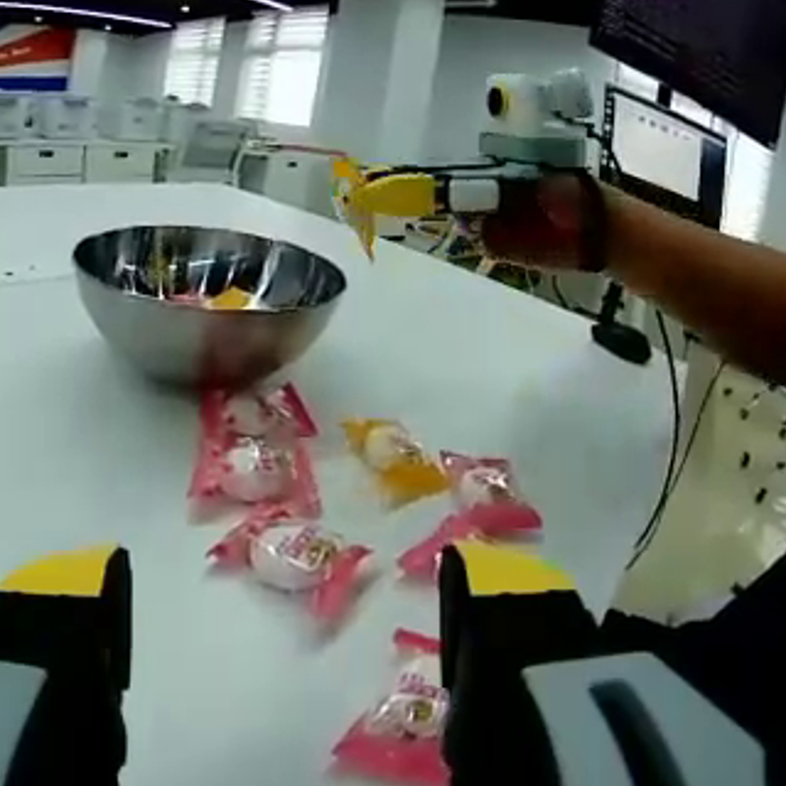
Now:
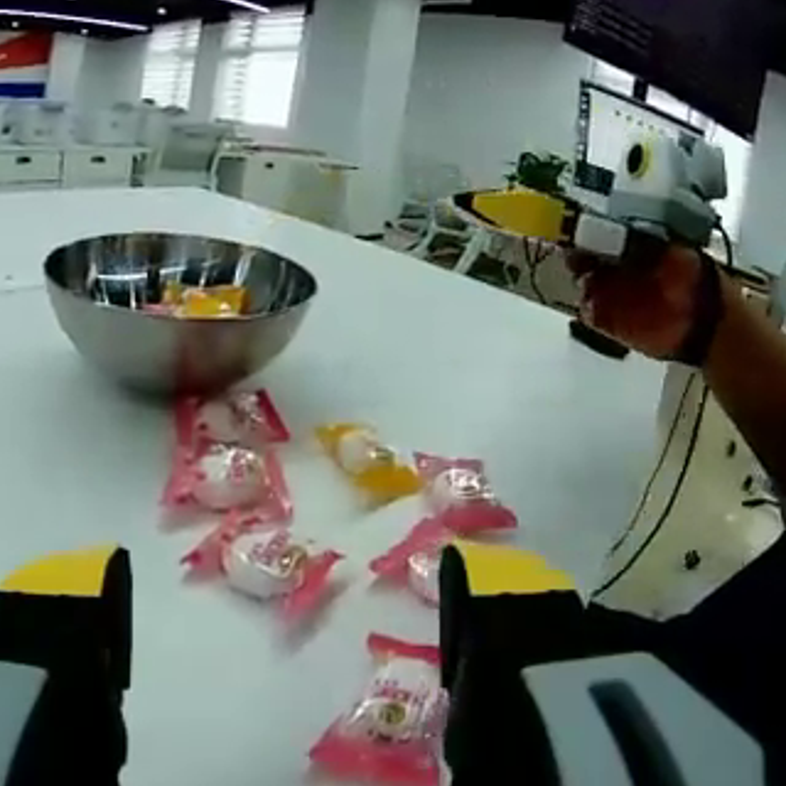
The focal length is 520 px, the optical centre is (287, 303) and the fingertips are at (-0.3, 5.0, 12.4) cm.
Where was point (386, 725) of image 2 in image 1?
[413, 723]
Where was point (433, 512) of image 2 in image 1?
[459, 509]
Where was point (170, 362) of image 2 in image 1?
[198, 354]
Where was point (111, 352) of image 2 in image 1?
[139, 343]
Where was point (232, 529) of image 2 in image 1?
[259, 522]
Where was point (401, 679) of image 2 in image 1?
[427, 675]
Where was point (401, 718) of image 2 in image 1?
[428, 715]
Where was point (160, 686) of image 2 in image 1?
[186, 679]
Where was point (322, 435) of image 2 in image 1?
[350, 431]
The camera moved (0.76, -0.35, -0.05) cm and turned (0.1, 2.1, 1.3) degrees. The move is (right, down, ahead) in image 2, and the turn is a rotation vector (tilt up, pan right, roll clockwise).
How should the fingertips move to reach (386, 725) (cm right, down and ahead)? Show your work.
Same point in image 1: (413, 723)
Lens distortion: too large to triangulate
Depth by eye ~ 14.1 cm
Right of the camera ~ 3.6 cm
Down from the camera ~ 15.5 cm
Offset = (right, down, depth) - fingertips = (3.6, 15.5, 14.1) - (-0.3, 5.0, 12.4) = (3.9, 10.5, 1.7) cm
Between the fingers? no
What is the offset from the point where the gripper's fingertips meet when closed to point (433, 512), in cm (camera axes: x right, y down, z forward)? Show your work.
Same point in image 1: (459, 509)
Lens distortion: too large to triangulate
Depth by eye ~ 28.1 cm
Right of the camera ~ 8.6 cm
Down from the camera ~ 12.3 cm
Offset = (right, down, depth) - fingertips = (8.6, 12.3, 28.1) - (-0.3, 5.0, 12.4) = (8.9, 7.3, 15.7) cm
Between the fingers? no
